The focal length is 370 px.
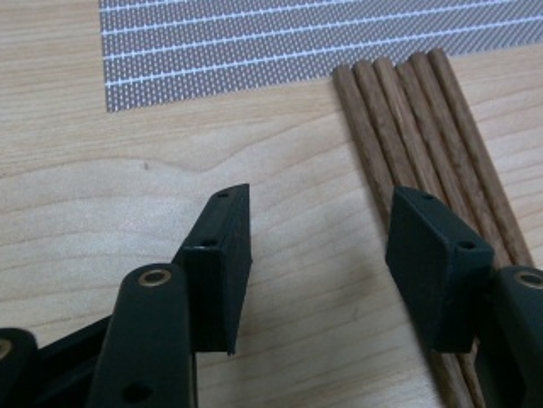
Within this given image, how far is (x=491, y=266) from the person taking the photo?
6.9cm

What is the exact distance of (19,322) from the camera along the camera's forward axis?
10.6cm

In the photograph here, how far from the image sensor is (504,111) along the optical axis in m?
0.136

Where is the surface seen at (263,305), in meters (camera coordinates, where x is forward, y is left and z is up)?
(0.108, 0.002, -0.030)

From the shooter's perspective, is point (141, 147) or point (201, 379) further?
point (141, 147)

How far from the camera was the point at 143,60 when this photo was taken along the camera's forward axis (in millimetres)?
141

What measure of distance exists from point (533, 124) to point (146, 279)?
0.144 meters

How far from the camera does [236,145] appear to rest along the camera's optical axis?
128mm

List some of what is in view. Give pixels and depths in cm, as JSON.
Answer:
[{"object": "wooden sticks", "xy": [426, 160], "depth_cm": 12.0}]

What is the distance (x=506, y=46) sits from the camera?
0.485ft

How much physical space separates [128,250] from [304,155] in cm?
6.4

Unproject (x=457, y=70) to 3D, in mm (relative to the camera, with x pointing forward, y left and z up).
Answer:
(143, -74, 53)

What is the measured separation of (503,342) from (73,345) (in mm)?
76

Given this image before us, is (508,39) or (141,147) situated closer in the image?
(141,147)

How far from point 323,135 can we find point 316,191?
0.022 metres

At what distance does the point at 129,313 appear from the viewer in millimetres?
62

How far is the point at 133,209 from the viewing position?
119mm

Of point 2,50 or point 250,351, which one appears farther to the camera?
point 2,50
